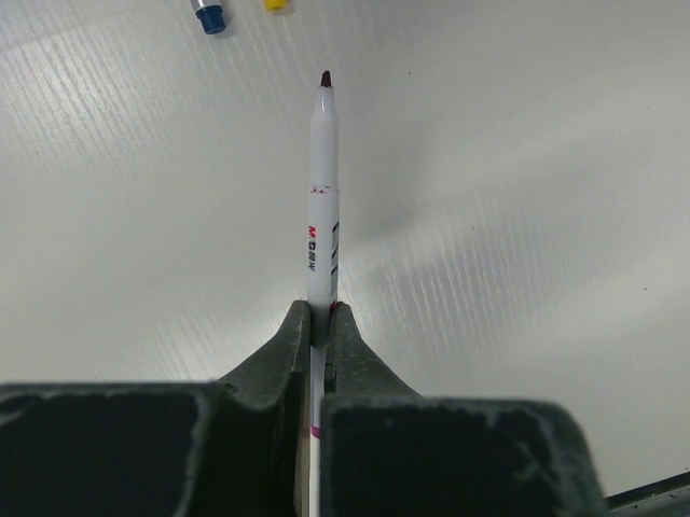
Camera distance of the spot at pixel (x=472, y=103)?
I'd say 186 mm.
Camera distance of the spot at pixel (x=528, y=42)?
I'd say 180 mm.
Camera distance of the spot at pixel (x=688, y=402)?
I'd say 244 mm.
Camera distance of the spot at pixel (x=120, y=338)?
I'd say 204 mm.
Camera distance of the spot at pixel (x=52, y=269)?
I'd say 192 mm.
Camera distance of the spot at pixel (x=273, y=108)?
I'd say 180 mm.
